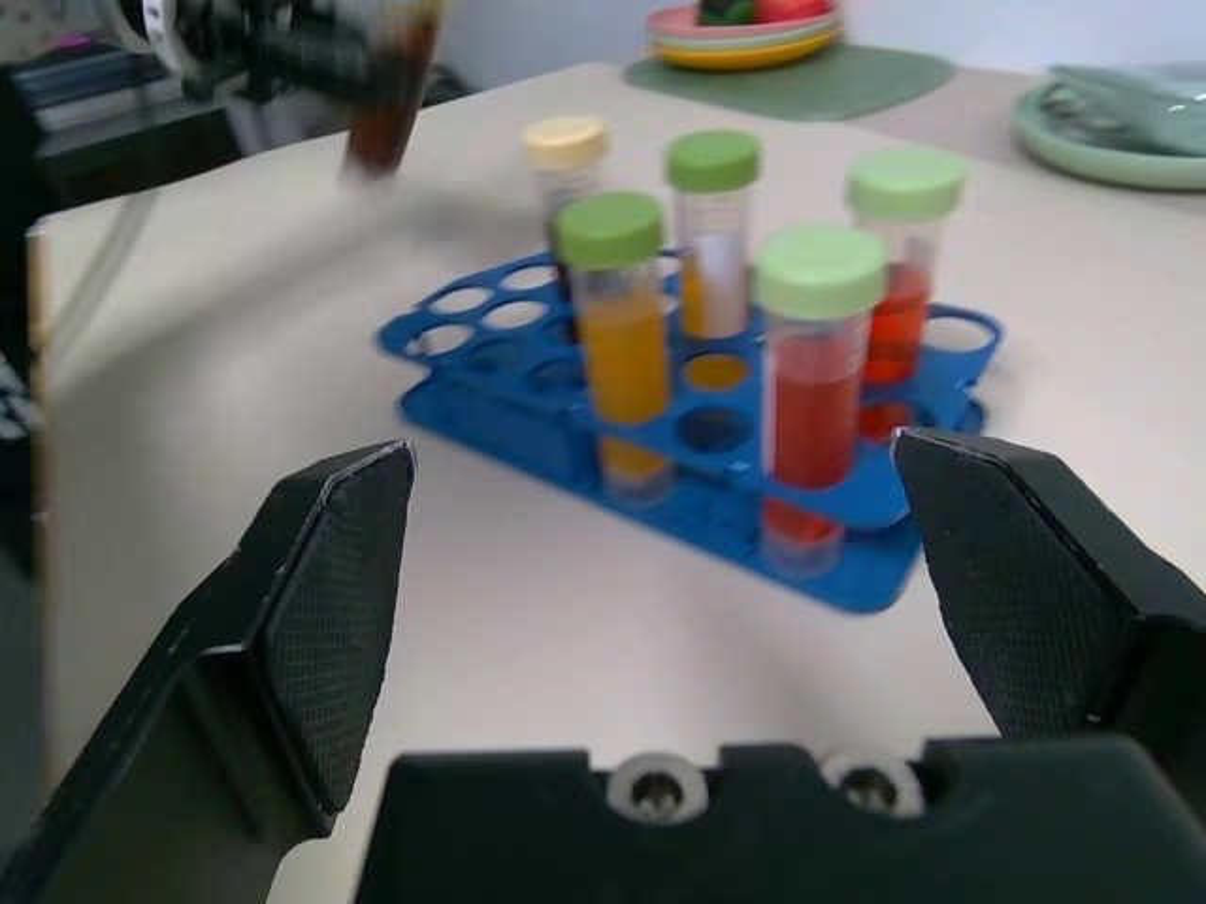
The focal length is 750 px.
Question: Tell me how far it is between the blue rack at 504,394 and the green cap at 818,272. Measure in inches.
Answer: Roughly 5.7 in in a straight line.

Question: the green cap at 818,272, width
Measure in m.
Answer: 0.035 m

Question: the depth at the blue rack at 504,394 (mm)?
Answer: Estimated at 301 mm.

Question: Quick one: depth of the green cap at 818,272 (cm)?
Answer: It's roughly 19.7 cm from the lens.

